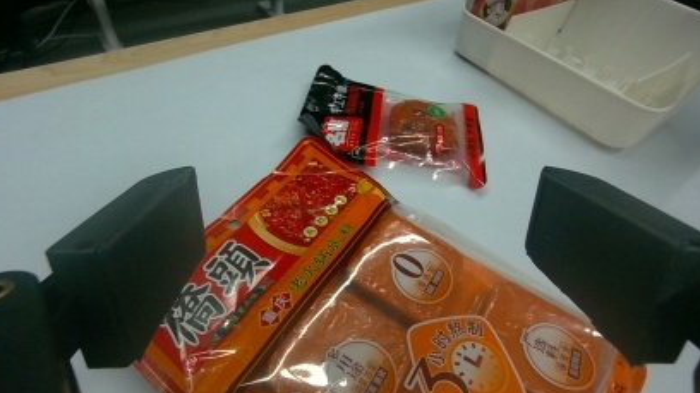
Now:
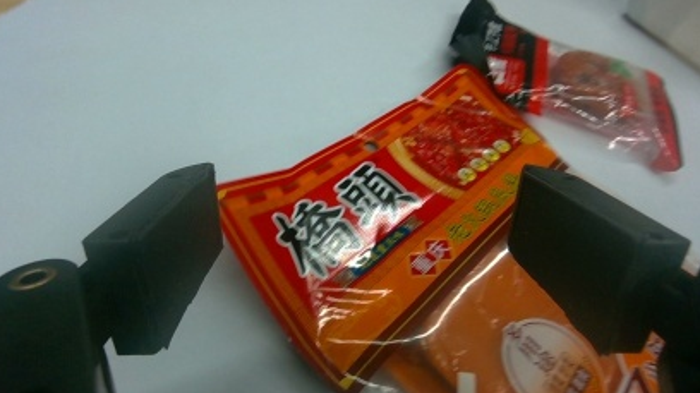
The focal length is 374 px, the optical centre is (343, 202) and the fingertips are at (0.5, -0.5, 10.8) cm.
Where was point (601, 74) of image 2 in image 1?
[421, 120]
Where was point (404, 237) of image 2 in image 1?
[258, 297]
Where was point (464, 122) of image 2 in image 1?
[310, 185]
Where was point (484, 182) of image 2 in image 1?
[324, 235]
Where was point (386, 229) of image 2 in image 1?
[244, 293]
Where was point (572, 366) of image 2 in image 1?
[374, 369]
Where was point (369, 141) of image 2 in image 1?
[233, 220]
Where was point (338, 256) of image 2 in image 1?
[207, 324]
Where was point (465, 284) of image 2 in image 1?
[300, 325]
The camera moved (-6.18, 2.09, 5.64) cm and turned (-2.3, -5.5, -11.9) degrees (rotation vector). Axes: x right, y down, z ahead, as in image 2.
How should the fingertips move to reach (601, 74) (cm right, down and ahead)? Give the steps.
Same point in image 1: (421, 120)
Lens distortion: small
With the camera's turn undone = (421, 120) rotated by (2.3, 5.5, 11.9) degrees = (478, 124)
Parallax in x = 478 − 601 = -123 px
Pixels from centre = 478 − 343 = 135 px
Depth = (focal length × move right − pixels from centre × move ahead) / parallax = (374 × (-6.18) − 135 × 5.64) / (-123) = (-2311.32 − 761.4) / (-123) = -3072.72 / (-123) = 25.0 cm
Right of the camera ≈ 17.5 cm
Down from the camera ≈ -8.7 cm
From the fingertips = (right, down, depth) − fingertips = (17.5, -8.7, 25.0) − (0.5, -0.5, 10.8) = (17.0, -8.2, 14.2) cm
Is that point where the fingertips would close? no
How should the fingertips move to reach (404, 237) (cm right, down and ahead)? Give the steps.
Same point in image 1: (258, 297)
Lens distortion: small
With the camera's turn undone = (258, 297) rotated by (2.3, 5.5, 11.9) degrees = (280, 264)
Parallax in x = 280 − 404 = -124 px
Pixels from centre = 280 − 343 = -63 px
Depth = (focal length × move right − pixels from centre × move ahead) / parallax = (374 × (-6.18) − (-63) × 5.64) / (-124) = (-2311.32 − (-355.32)) / (-124) = -1956 / (-124) = 15.8 cm
Right of the camera = (x − centre x) × depth / focal length = (404 − 343) × 15.8 / 374 = 2.6 cm
Down from the camera = (y − centre y) × depth / focal length = (237 − 202) × 15.8 / 374 = 1.5 cm
From the fingertips = (right, down, depth) − fingertips = (2.6, 1.5, 15.8) − (0.5, -0.5, 10.8) = (2.1, 2.0, 5.0) cm
Is that point where the fingertips would close? no
